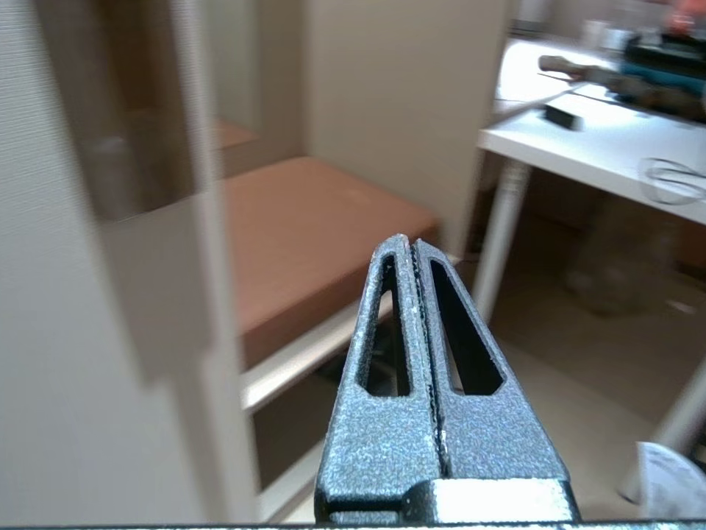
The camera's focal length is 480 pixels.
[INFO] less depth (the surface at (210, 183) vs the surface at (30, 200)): the surface at (30, 200)
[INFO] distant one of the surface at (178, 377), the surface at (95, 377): the surface at (178, 377)
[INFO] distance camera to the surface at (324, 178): 1.162 m
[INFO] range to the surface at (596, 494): 1.080 m
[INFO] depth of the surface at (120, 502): 0.448 m
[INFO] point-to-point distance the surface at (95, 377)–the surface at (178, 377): 0.081 m
